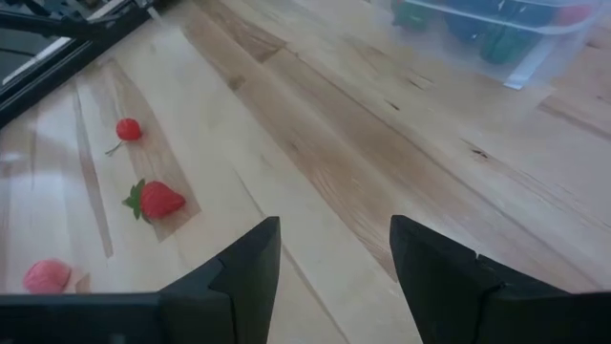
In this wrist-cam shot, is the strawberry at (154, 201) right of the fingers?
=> nope
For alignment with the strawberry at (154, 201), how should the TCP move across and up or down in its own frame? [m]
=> 0.141 m left and 0.058 m down
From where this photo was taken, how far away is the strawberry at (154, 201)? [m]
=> approx. 0.263 m
